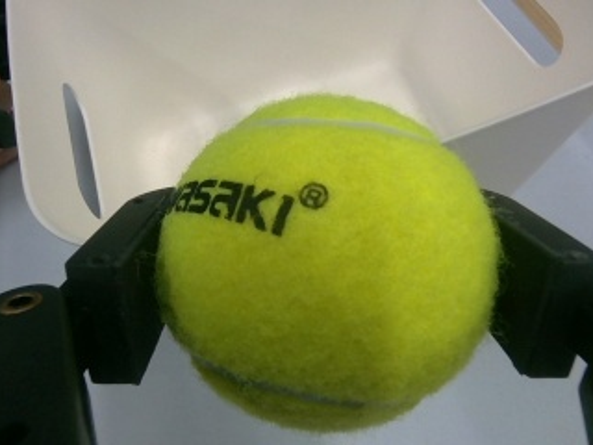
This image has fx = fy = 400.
Point to the fuzzy yellow-green tennis ball. Not visible? Then just say "absent".
(x=325, y=266)
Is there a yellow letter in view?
No
What depth does the camera see the spot at (x=310, y=414) at?
7.3 cm
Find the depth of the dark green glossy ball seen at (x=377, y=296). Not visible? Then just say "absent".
absent
What's the camera depth reading for the spot at (x=510, y=368)?
24.6 cm
